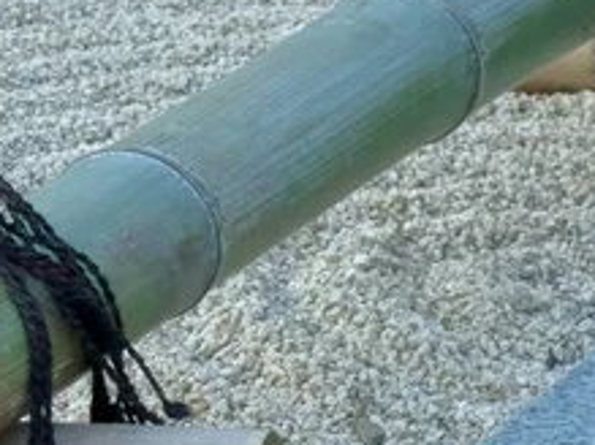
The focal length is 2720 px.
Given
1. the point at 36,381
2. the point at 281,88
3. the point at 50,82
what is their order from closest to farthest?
the point at 36,381 → the point at 281,88 → the point at 50,82

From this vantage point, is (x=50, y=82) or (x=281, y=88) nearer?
(x=281, y=88)

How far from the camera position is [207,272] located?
3.11m

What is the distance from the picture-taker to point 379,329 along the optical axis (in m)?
3.64

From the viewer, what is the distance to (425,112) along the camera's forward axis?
11.5 ft

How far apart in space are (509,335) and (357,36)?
1.54 ft

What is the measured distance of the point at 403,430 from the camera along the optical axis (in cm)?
339

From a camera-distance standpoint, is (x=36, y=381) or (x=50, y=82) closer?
(x=36, y=381)

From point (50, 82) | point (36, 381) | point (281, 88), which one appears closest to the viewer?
point (36, 381)

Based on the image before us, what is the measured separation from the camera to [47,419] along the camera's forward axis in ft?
9.26

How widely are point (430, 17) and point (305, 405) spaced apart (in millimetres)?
553

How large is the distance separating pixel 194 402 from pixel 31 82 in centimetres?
118

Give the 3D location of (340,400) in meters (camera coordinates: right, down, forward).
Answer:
(0.05, 0.22, 3.45)

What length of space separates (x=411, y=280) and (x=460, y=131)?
0.61 metres

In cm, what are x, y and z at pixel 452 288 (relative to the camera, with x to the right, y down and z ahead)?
(21, 9, 378)

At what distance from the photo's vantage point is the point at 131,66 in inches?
181

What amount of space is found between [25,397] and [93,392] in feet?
0.56

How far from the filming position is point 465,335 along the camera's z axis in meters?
3.65

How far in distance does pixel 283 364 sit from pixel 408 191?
2.15ft

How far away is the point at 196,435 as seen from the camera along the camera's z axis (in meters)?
2.89

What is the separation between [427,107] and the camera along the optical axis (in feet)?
11.5

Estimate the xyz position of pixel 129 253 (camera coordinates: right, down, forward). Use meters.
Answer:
(-0.19, 0.03, 2.99)
